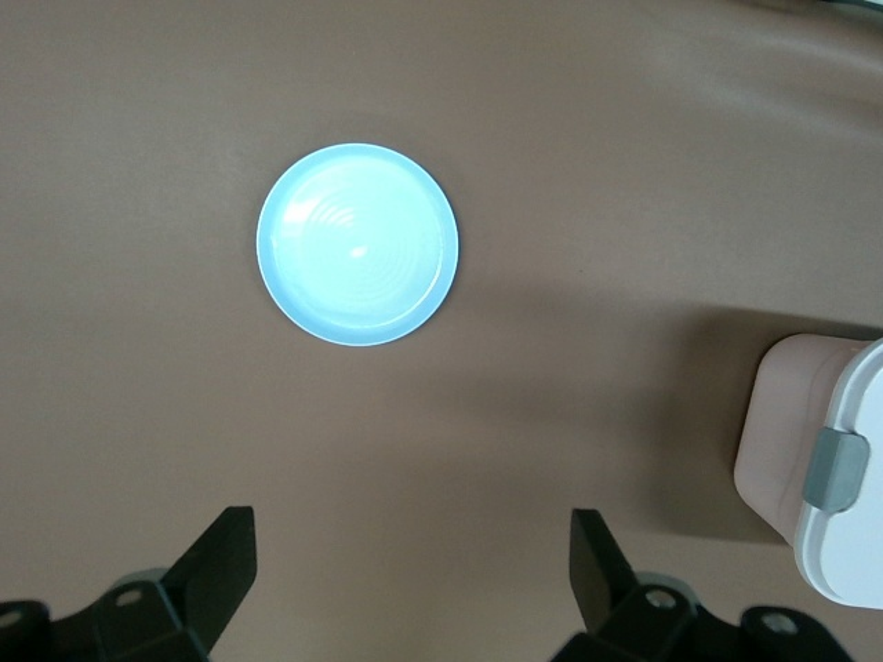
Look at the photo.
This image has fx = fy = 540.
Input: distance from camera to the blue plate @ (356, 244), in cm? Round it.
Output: About 51 centimeters.
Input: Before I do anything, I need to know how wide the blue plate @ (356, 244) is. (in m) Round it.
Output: About 0.19 meters.
